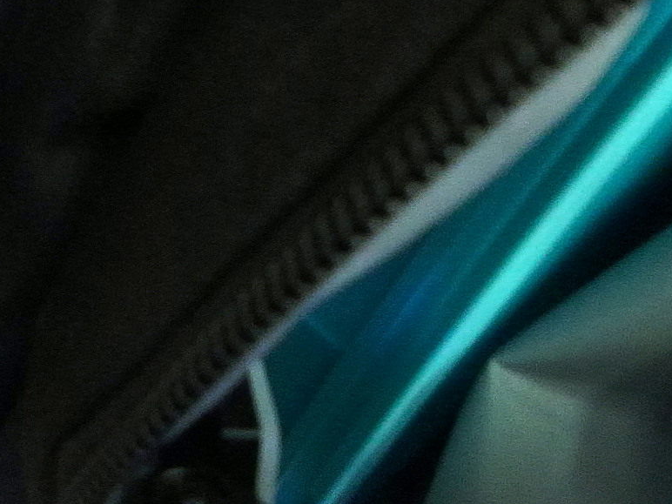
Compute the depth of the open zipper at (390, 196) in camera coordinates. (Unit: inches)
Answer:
The open zipper at (390, 196) sits about 3.6 in away.
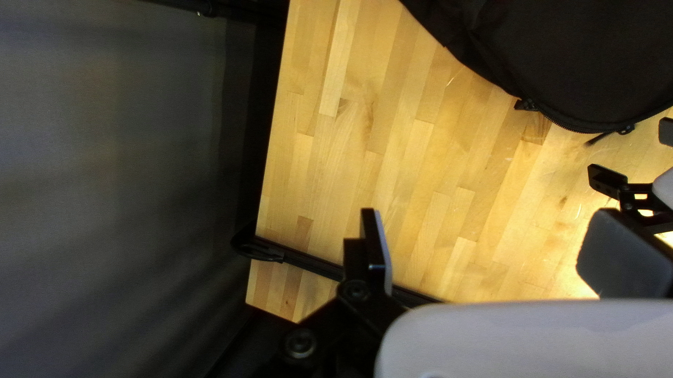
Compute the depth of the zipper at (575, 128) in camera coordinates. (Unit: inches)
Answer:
The zipper at (575, 128) sits about 17.8 in away.
